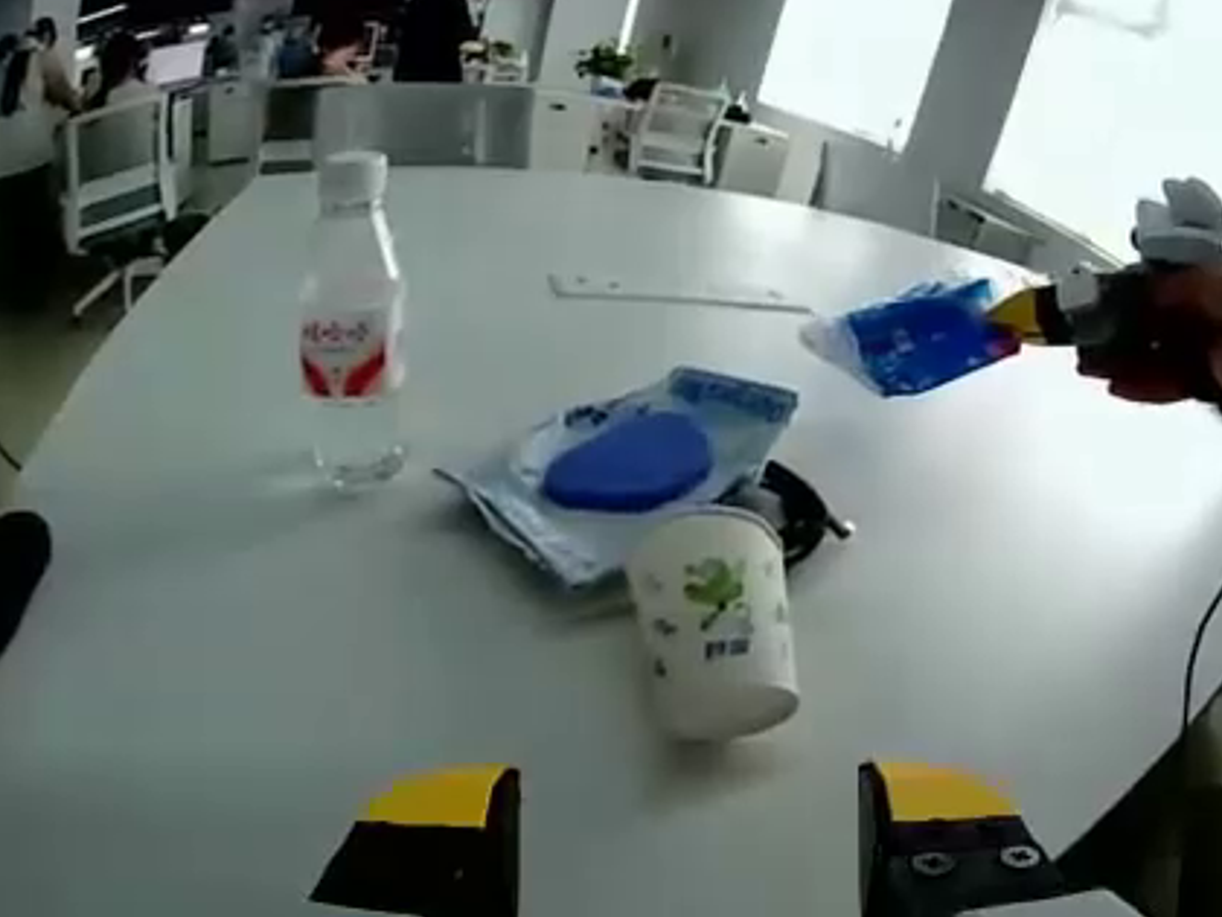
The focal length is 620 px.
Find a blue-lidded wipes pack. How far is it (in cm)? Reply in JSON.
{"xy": [629, 464], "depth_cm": 33.8}
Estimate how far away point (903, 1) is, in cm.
260.8
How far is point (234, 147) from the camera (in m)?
2.98
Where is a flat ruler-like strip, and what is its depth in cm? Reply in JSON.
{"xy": [679, 292], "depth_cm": 61.0}
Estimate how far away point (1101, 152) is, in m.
1.95
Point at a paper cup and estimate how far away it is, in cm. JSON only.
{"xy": [714, 618], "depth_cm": 22.2}
